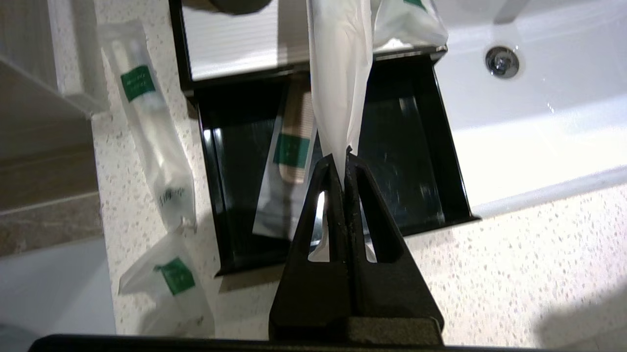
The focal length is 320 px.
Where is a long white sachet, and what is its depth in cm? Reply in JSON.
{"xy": [338, 73], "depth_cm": 12.6}
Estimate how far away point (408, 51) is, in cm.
25.5
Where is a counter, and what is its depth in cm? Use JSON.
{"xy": [490, 274], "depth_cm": 29.4}
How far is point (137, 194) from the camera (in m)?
0.282
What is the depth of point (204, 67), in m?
0.241
